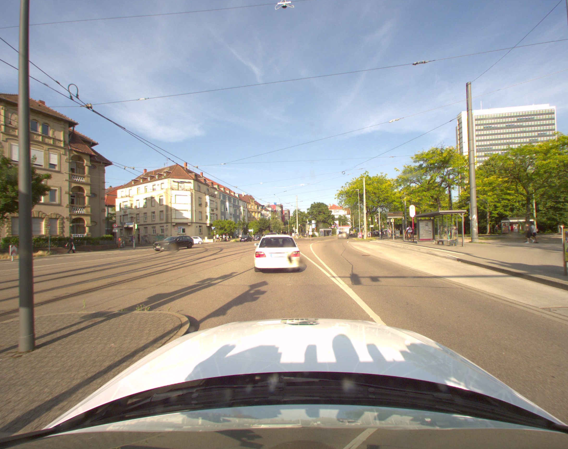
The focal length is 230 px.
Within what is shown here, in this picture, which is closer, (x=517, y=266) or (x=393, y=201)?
(x=517, y=266)

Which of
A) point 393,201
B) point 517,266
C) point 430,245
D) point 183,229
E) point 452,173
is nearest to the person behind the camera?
point 517,266

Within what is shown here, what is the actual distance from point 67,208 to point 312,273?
34779mm

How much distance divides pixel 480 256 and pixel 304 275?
27.6 ft

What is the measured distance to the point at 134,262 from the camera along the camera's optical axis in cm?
1417

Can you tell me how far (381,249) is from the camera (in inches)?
684

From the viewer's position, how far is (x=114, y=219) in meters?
65.3

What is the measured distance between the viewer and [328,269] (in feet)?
31.7

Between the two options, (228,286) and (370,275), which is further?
(370,275)

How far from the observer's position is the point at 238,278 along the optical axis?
800 centimetres

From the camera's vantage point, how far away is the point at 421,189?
86.0ft

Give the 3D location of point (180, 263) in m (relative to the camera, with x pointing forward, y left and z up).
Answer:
(12.93, 5.59, -2.13)

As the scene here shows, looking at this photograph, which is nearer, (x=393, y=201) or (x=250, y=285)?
(x=250, y=285)

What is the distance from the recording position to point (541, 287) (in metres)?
5.37

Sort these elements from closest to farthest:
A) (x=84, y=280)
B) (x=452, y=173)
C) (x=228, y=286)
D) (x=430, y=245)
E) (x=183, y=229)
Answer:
1. (x=228, y=286)
2. (x=84, y=280)
3. (x=430, y=245)
4. (x=452, y=173)
5. (x=183, y=229)

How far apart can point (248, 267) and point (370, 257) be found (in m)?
7.34

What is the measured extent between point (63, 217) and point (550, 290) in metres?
40.9

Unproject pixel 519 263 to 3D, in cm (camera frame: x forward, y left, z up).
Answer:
(808, -870, -141)

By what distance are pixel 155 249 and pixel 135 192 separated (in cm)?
3749

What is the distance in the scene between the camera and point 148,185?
56.7 m

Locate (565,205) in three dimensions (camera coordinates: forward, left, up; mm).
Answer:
(37504, -48410, 3241)

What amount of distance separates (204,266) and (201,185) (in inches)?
2041

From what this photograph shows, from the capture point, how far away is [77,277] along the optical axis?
9.48 meters
